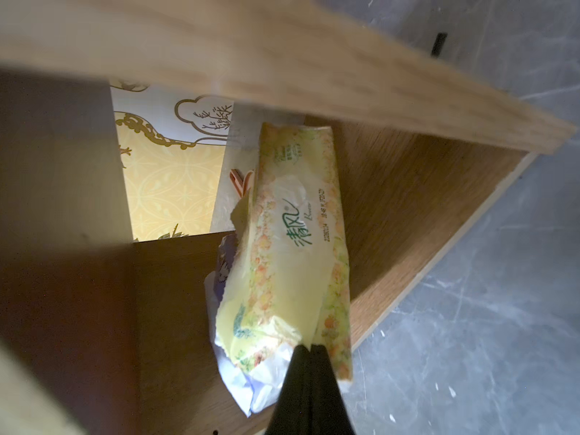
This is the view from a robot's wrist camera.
The camera depth at the pale yellow pack located at 289,245 is 11.0 centimetres.
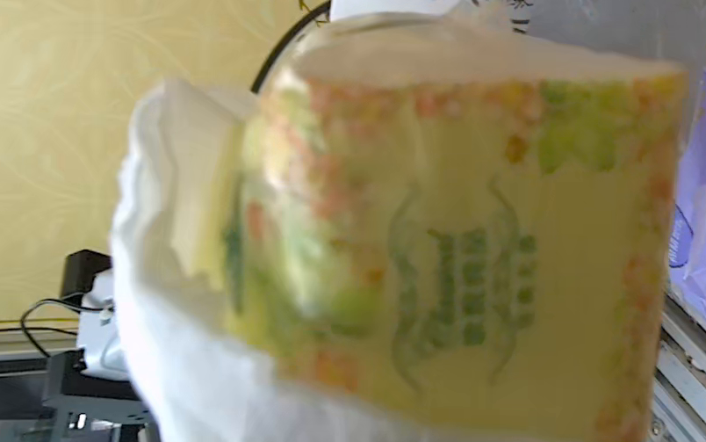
The camera depth at point 136,11 is 65.4 centimetres.
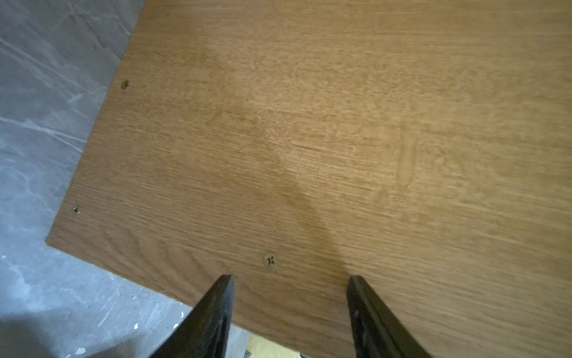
The camera depth at point 374,203 is 10.4 centimetres.
